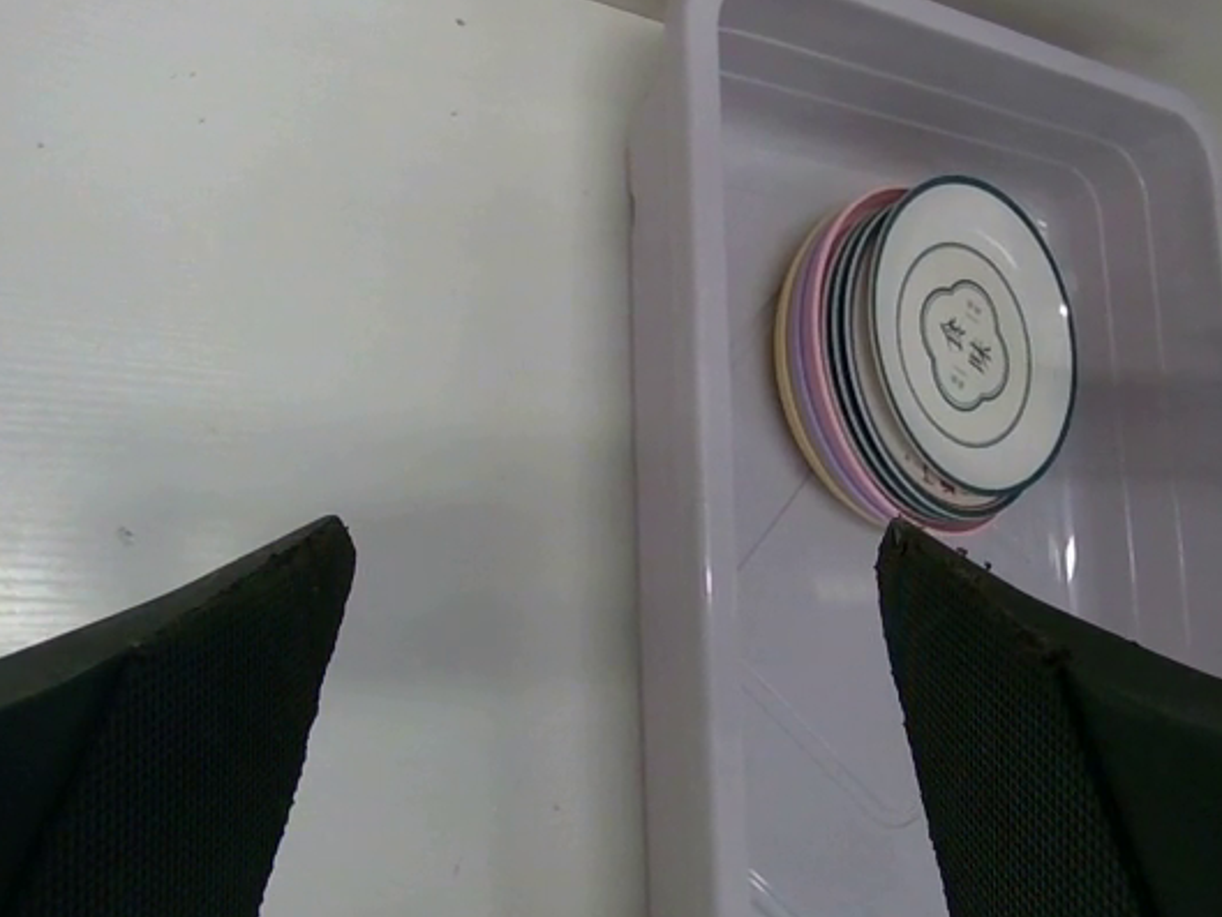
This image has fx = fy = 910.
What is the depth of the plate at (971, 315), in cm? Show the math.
Actual size ~ 17.7 cm
Opposite edges: (954, 179), (993, 493)
Apparent size = sqrt((993 - 954)**2 + (493 - 179)**2) = 316 px
Distance from the camera = focal length * actual size / apparent size = 910 * 17.7 / 316 = 51.0 cm
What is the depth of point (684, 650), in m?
0.340
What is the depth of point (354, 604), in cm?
37.5
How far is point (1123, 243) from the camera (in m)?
0.586
